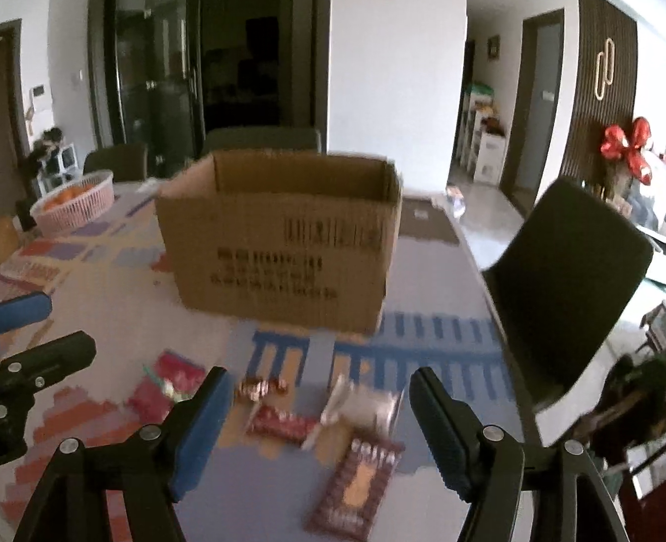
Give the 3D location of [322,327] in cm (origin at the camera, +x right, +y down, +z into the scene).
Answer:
(-1.1, 6.1, 32.9)

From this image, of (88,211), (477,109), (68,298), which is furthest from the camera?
(477,109)

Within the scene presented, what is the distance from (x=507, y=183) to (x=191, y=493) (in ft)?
12.601

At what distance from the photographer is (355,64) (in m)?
1.151

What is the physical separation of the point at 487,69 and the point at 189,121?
3.932 meters

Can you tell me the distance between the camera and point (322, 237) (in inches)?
10.19

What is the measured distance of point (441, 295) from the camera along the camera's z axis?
0.388 meters

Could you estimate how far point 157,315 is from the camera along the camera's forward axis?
33.5cm

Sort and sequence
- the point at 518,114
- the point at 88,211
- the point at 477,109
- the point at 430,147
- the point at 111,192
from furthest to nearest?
the point at 477,109 → the point at 518,114 → the point at 430,147 → the point at 111,192 → the point at 88,211

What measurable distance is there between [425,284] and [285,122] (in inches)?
58.89

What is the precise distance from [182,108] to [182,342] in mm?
1724

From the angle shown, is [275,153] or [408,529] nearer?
[408,529]

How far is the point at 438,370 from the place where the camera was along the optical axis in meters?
0.290

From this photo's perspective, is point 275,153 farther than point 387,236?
Yes

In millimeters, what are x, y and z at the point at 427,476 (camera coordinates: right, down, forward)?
(79, 165, 200)

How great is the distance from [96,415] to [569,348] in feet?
2.601

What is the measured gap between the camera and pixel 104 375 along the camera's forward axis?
0.252m

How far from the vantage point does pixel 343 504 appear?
174 mm

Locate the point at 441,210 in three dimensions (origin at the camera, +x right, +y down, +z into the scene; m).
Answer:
(0.231, -0.131, 0.619)

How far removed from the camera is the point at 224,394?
9.7cm

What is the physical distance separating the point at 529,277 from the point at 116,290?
0.858 m

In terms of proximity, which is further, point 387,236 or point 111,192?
point 111,192

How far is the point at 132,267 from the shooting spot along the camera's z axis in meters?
0.413
